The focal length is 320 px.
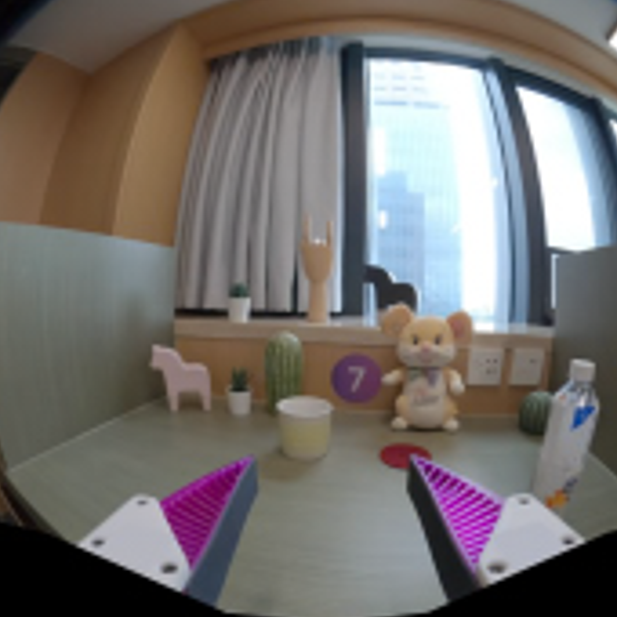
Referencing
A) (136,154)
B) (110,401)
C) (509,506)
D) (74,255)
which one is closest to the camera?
(509,506)

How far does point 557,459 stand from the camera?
0.222m

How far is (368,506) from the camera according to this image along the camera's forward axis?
0.349m

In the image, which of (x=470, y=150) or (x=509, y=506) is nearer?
(x=509, y=506)

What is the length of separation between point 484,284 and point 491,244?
19.0cm

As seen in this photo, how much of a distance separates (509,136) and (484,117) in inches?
8.72

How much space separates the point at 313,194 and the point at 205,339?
24.55 inches

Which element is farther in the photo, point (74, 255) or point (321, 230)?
point (321, 230)

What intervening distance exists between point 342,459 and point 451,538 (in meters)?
0.454

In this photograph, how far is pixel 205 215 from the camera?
108.4 cm

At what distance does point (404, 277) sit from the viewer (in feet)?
4.335

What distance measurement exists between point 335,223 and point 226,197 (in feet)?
1.305

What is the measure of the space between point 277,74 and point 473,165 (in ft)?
3.214

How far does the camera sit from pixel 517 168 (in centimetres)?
107.7

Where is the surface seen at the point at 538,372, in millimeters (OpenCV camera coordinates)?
(559, 143, 611)

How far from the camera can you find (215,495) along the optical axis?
110mm

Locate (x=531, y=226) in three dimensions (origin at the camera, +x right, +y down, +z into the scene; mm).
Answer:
(922, -368, 1056)

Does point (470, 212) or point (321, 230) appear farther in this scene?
point (470, 212)

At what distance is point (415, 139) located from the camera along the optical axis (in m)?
1.284

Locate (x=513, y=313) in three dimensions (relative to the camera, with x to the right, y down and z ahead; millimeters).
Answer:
(916, 6, 1214)

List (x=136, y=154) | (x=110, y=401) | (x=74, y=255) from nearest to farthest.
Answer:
1. (x=74, y=255)
2. (x=110, y=401)
3. (x=136, y=154)

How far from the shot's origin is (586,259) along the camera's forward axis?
17.64 inches

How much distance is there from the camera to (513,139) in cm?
105.2
